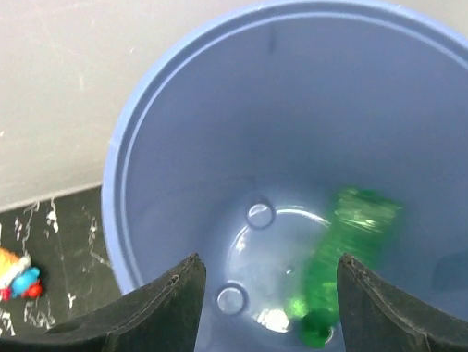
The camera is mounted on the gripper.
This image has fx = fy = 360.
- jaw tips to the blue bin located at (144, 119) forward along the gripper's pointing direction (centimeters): 8
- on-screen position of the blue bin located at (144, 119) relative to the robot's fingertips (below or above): above
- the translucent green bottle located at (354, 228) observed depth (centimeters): 36
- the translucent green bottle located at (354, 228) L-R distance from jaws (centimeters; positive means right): 8
